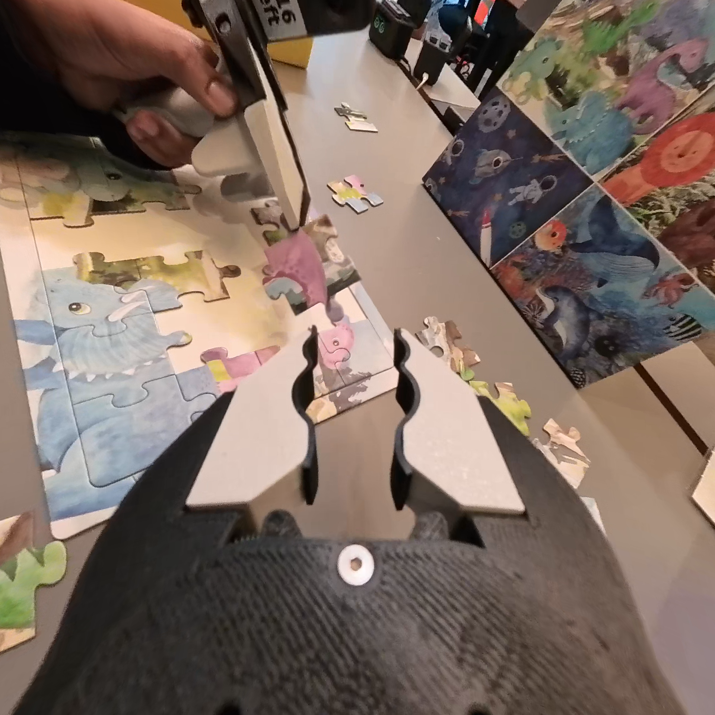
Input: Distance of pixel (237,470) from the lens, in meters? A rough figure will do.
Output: 0.07 m
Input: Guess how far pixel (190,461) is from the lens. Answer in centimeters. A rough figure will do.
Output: 7 cm
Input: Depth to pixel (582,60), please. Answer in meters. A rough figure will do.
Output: 0.26 m
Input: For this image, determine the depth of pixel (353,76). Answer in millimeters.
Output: 469 mm
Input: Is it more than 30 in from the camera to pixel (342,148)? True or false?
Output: false
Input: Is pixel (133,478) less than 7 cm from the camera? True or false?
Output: false
